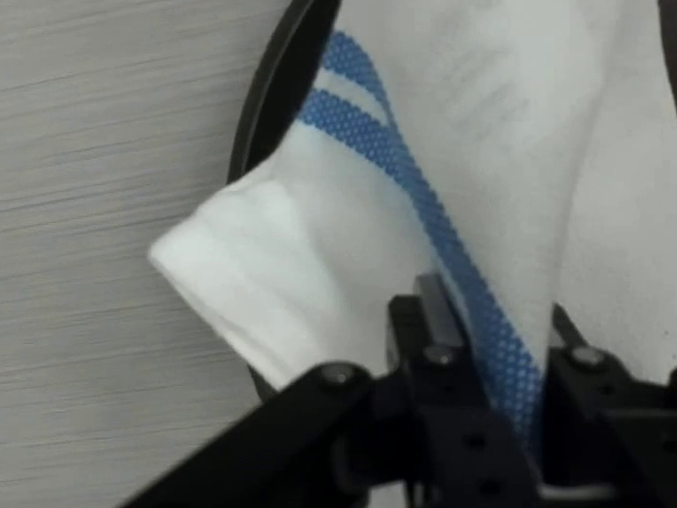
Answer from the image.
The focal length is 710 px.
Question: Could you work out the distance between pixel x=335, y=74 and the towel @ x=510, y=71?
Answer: 1.9 inches

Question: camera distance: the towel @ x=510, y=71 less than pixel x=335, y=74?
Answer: yes

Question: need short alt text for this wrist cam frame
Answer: Gripper pinching a striped cloth over a dark-rimmed container

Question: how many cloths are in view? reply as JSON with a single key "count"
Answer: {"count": 1}

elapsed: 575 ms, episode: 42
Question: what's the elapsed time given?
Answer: 575 ms

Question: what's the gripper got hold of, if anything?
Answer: white cloth with blue stripes

